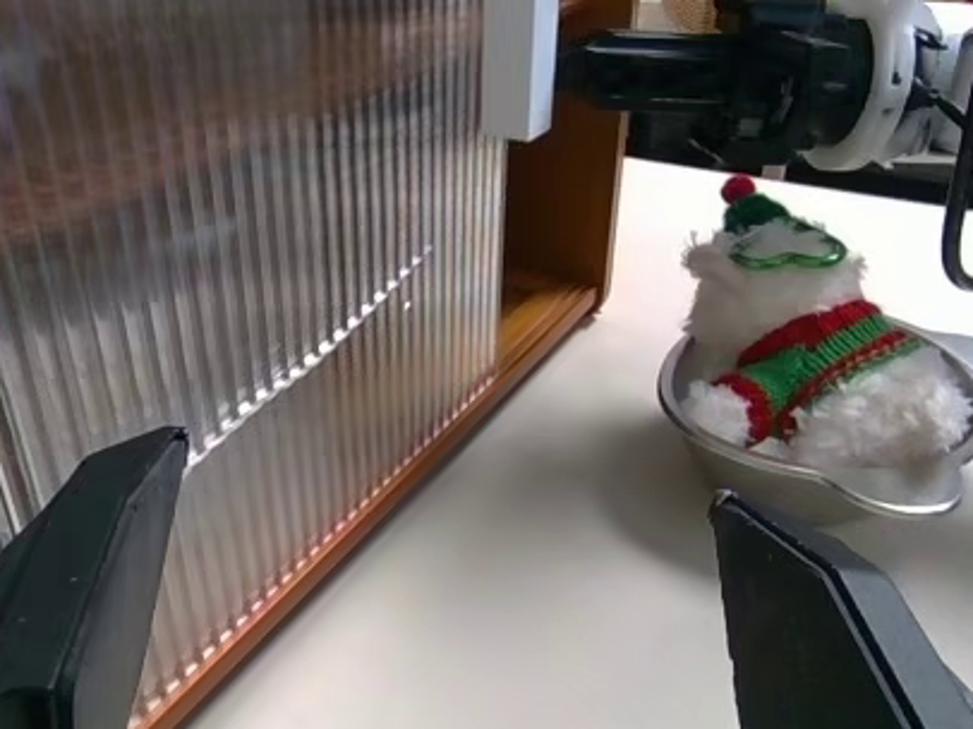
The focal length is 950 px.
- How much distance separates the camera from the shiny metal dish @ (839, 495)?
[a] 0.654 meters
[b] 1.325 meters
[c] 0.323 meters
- [c]
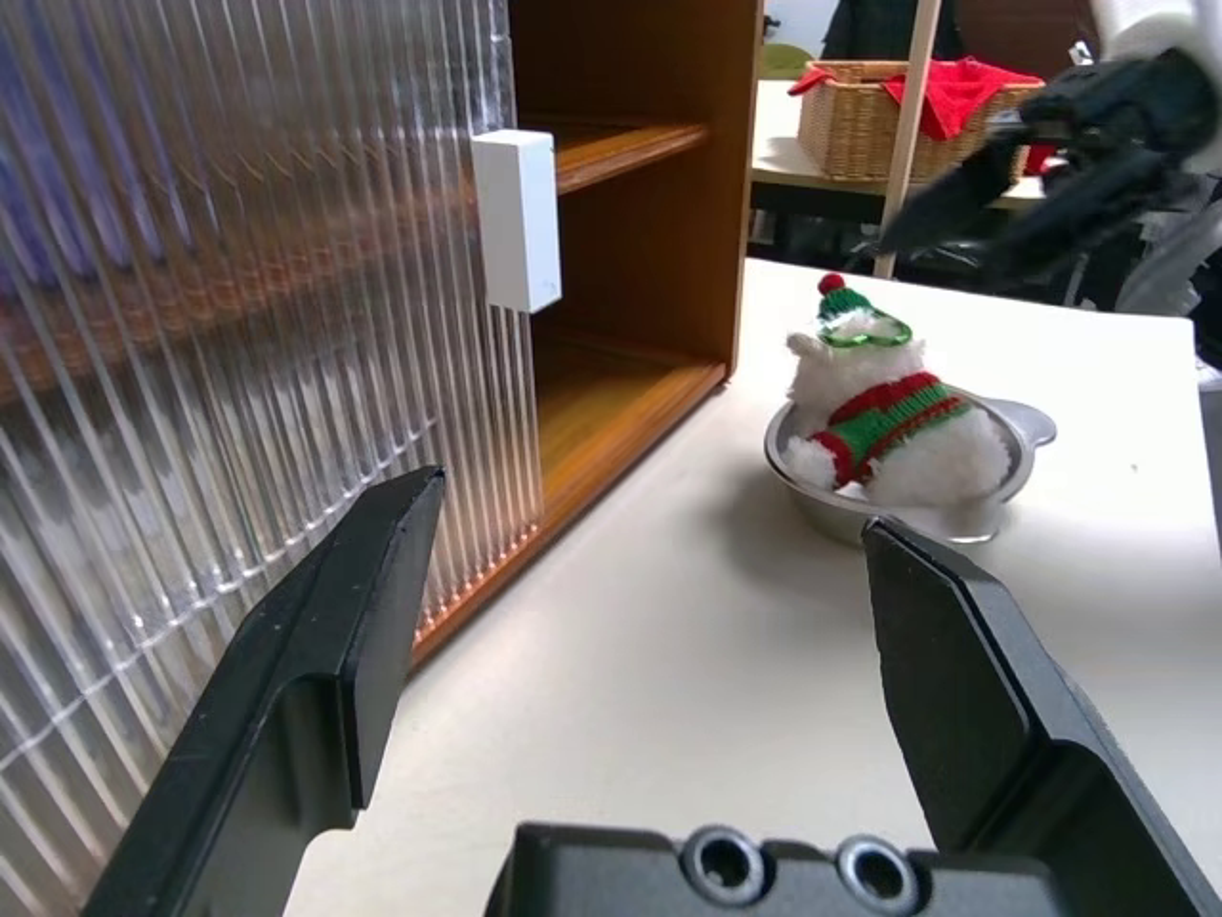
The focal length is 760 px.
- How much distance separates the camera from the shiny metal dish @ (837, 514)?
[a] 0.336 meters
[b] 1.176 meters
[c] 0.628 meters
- [a]
